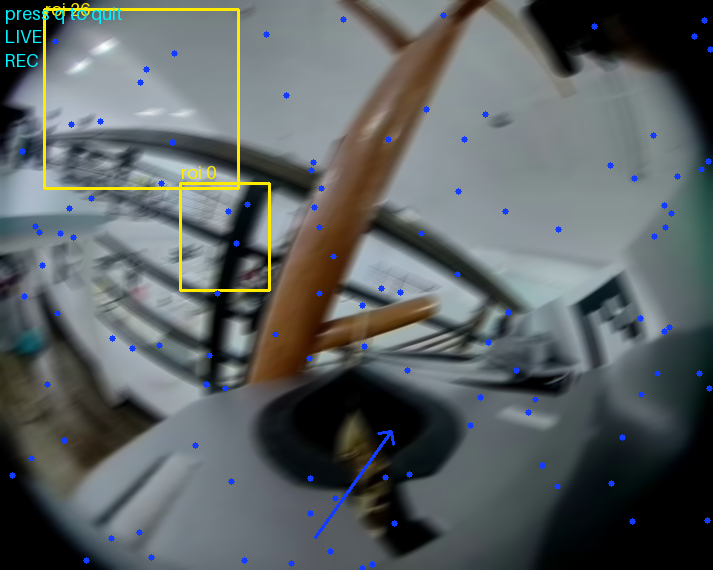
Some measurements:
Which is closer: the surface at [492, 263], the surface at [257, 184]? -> surface at [257, 184]
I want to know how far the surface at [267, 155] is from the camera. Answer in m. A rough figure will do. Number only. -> 0.32
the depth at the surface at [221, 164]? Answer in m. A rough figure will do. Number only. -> 0.31
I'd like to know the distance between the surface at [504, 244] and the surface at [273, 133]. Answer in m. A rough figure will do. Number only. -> 5.05
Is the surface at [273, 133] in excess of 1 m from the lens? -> Yes.
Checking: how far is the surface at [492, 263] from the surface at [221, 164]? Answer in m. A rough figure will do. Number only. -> 4.70
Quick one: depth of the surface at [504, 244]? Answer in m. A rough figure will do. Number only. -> 2.20
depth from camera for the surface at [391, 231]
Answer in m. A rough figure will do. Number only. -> 0.42
